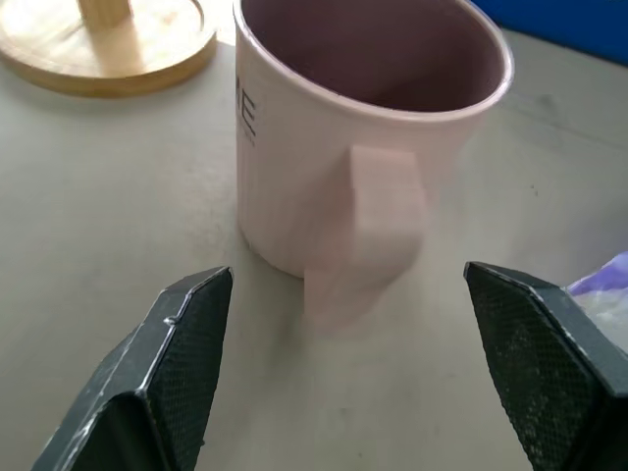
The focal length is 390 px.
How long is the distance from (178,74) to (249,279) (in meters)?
0.12

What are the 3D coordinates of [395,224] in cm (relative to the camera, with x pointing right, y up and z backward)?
(1.9, 0.2, -8.6)

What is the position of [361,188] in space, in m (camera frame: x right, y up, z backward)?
(0.012, 0.010, -0.088)

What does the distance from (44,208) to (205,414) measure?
121 mm

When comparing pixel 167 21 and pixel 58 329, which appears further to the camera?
pixel 167 21

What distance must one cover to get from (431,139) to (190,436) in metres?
0.08

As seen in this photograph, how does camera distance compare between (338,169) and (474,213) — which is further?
(474,213)

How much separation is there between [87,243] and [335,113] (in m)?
0.11

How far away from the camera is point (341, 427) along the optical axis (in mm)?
125

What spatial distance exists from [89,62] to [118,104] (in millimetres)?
25

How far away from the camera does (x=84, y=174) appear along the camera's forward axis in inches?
6.42

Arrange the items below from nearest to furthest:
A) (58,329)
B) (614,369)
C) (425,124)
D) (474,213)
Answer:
1. (614,369)
2. (425,124)
3. (58,329)
4. (474,213)

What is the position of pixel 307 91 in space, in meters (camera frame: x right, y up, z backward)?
(0.000, 0.031, -0.084)

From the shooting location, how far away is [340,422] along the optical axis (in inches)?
4.94

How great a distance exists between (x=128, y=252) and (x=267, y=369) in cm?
6.9

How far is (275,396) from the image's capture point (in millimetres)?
126

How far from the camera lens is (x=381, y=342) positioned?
14.1 cm

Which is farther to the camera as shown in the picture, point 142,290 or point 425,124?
point 142,290

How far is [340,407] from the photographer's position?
0.13 m

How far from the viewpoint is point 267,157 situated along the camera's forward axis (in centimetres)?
10.7

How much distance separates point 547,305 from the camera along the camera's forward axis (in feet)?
0.23

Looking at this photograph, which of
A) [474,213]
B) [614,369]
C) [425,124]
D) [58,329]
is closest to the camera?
[614,369]

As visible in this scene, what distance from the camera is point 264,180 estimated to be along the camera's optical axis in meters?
0.11
